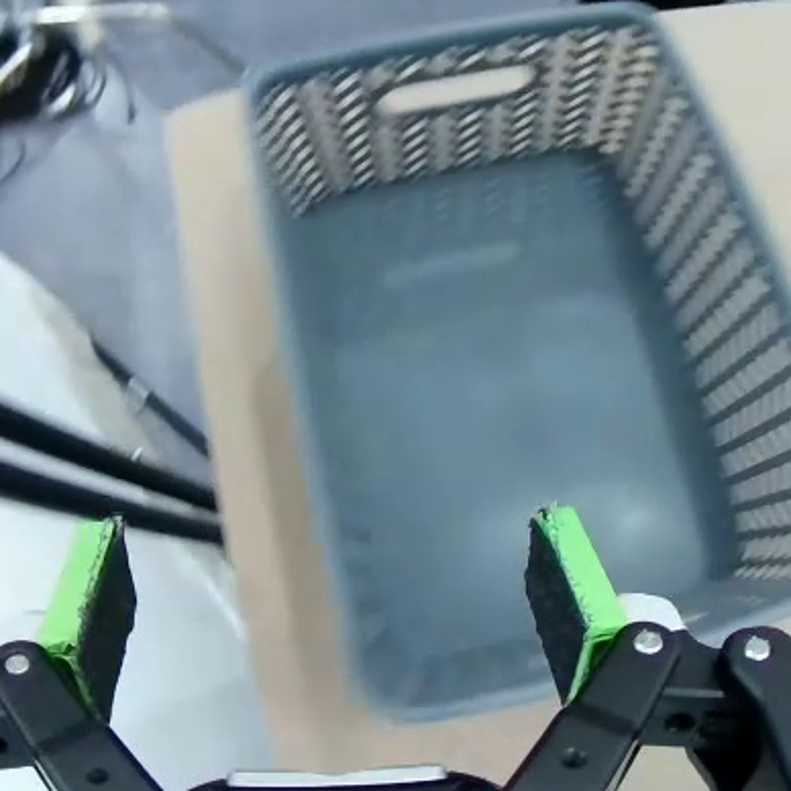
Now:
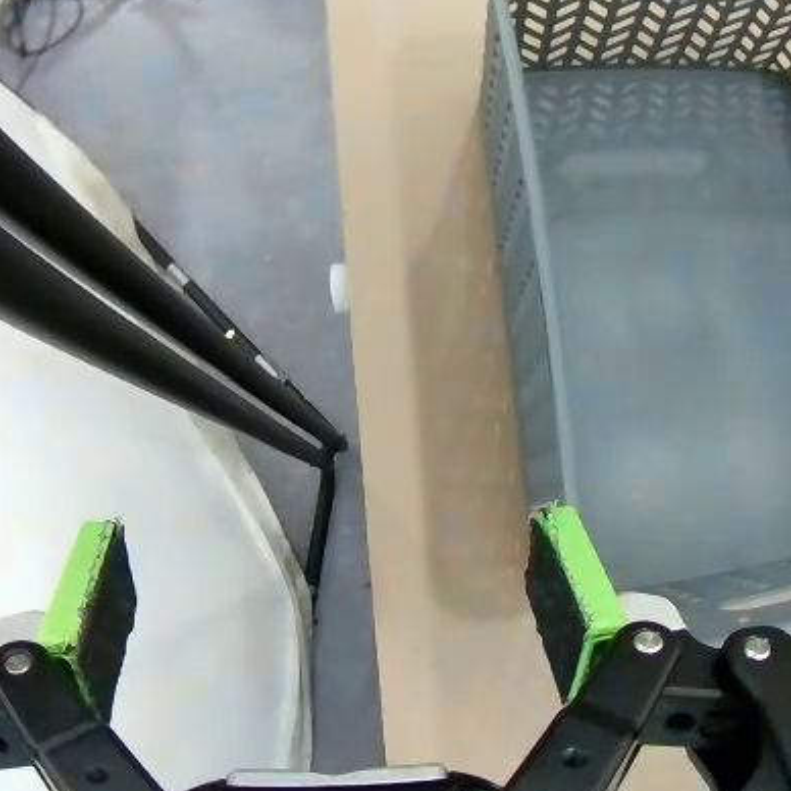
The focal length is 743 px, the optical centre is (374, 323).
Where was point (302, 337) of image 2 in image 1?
hidden
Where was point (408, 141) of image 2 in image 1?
[247, 277]
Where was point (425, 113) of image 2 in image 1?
[259, 249]
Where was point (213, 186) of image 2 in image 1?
[163, 304]
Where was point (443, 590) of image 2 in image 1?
[311, 667]
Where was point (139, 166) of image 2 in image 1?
[93, 292]
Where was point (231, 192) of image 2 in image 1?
[180, 308]
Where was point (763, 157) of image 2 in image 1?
[580, 234]
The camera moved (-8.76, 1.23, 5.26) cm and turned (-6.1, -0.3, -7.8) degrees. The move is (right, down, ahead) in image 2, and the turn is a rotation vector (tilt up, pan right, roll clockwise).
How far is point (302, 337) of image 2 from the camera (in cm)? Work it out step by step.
Match in image 1: hidden, so can't triangulate
Depth by eye: about 127.8 cm
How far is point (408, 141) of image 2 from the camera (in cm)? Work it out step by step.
Match in image 1: (247, 277)
Lens distortion: small
With the camera's turn undone = (247, 277) rotated by (6.1, 0.3, 7.8) degrees = (262, 180)
Disparity in x = 262 - 408 = -146 px
Pixels from centre = 262 - 374 = -112 px
Depth = (focal length * move right - pixels from centre * move ahead) / disparity = (743 * (-8.76) - (-112) * 5.26) / (-146) = (-6508.68 - (-589.12)) / (-146) = -5919.56 / (-146) = 40.5 cm
